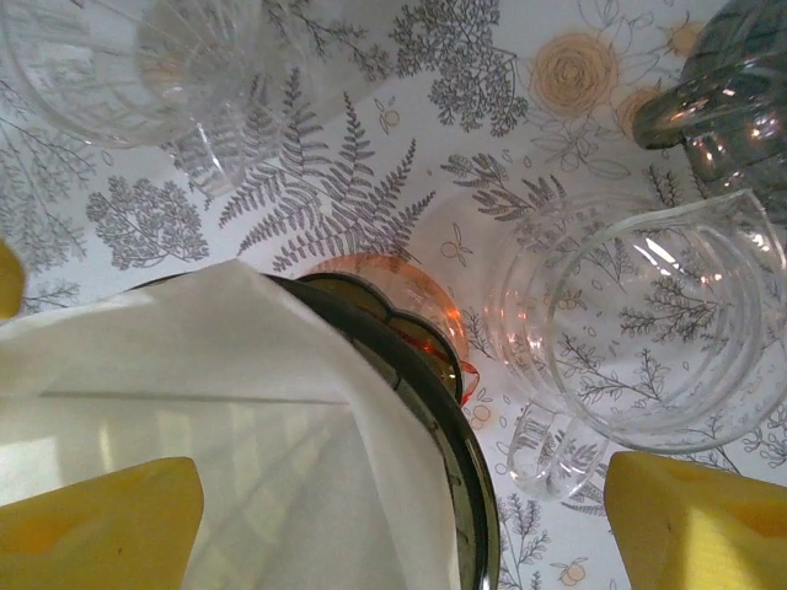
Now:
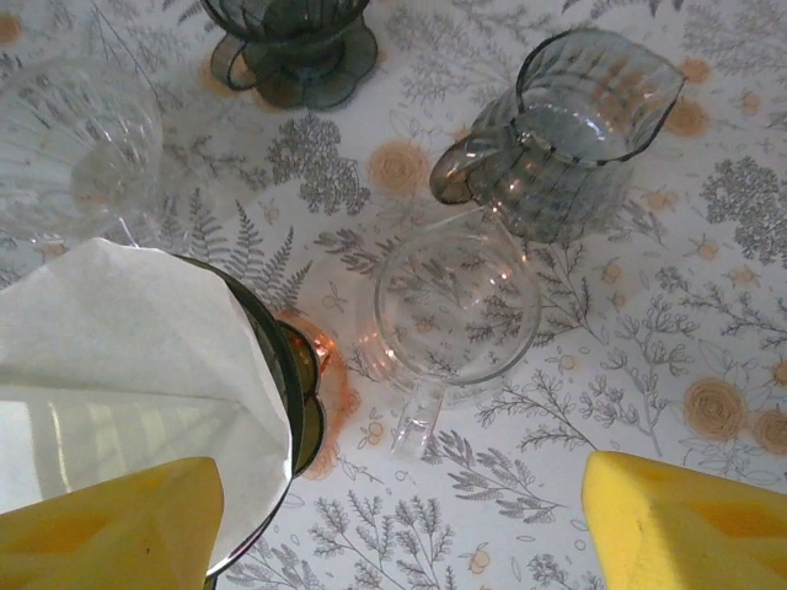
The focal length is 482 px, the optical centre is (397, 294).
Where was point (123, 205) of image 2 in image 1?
[200, 85]
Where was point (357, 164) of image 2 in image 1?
[516, 60]
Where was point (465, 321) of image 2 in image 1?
[621, 305]
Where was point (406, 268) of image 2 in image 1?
[557, 221]
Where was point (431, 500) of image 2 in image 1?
[531, 502]
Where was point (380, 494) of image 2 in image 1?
hidden
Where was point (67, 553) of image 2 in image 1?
on the gripper
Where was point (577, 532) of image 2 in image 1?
hidden
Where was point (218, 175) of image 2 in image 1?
[324, 51]
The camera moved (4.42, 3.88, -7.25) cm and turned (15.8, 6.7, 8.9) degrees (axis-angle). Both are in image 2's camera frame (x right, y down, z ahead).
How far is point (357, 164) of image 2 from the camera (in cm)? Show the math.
In image 1: (516, 60)
Lens distortion: small
With the camera's turn undone = (516, 60) rotated by (-15.8, -6.7, -8.9) degrees = (426, 201)
Parallax in x = 426 - 357 = 69 px
Pixels from centre = 426 - 397 = 29 px
Depth = (focal length · move right - pixels from centre · move ahead) / parallax = (482 · 4.42 - 29 · (-7.25)) / 69 = (2130.44 - (-210.25)) / 69 = 2340.69 / 69 = 33.9 cm
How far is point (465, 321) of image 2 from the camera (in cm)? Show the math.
In image 1: (621, 305)
Lens distortion: small
With the camera's turn undone = (621, 305) rotated by (-15.8, -6.7, -8.9) degrees = (571, 407)
Parallax in x = 571 - 465 = 106 px
Pixels from centre = 571 - 397 = 174 px
Depth = (focal length · move right - pixels from centre · move ahead) / parallax = (482 · 4.42 - 174 · (-7.25)) / 106 = (2130.44 - (-1261.5)) / 106 = 3391.94 / 106 = 32.0 cm
